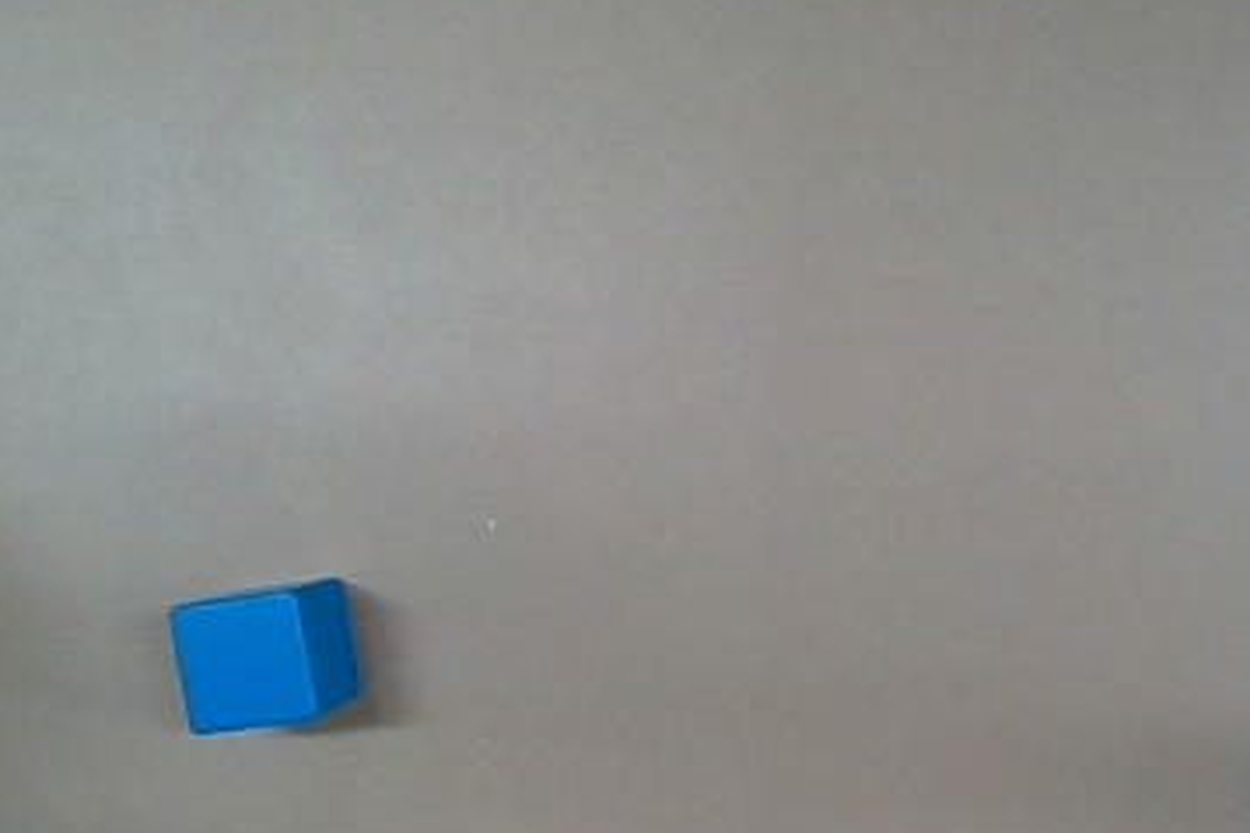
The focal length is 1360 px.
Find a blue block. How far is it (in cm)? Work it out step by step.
Location: (267, 656)
Edges: (179, 673), (351, 644)
Span in the image = sqrt((351 - 179)**2 + (673 - 644)**2) = 174 px
Actual span ~ 6.4 cm
Depth = focal length * actual span / span in the image = 1360 * 6.4 / 174 = 50.0 cm
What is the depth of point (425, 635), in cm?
54.2
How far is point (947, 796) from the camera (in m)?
0.537
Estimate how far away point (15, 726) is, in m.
0.556
